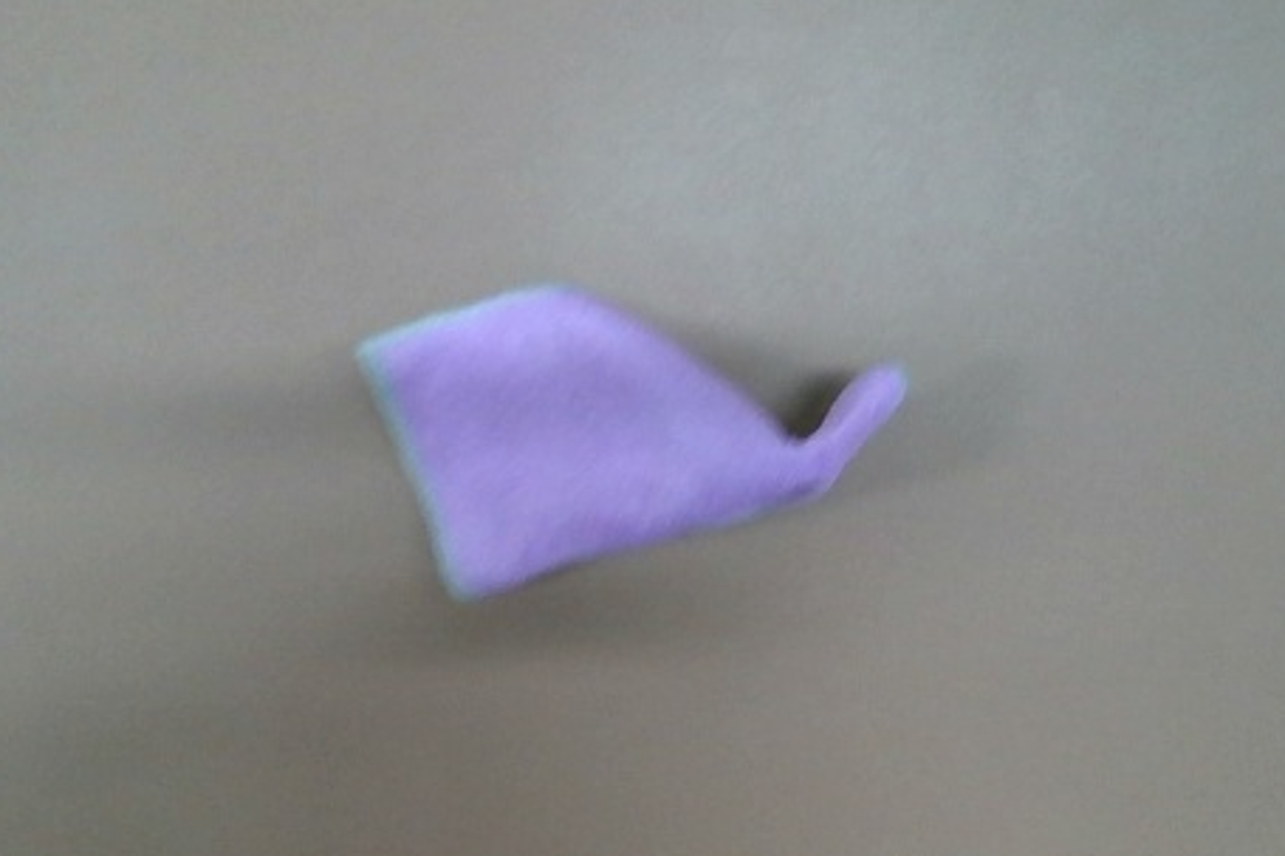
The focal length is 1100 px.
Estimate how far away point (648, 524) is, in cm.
46.4
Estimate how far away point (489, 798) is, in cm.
50.8
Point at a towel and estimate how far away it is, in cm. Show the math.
Pixel: (586, 433)
Opposite edges: (614, 308), (681, 536)
Size in the image = √((681 − 614)² + (536 − 308)²) = 238 px
Real size ≈ 9.9 cm
Distance from the camera = focal length × real size / size in the image = 1100 × 9.9 / 238 = 45.8 cm
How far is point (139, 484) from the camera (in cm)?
48.4
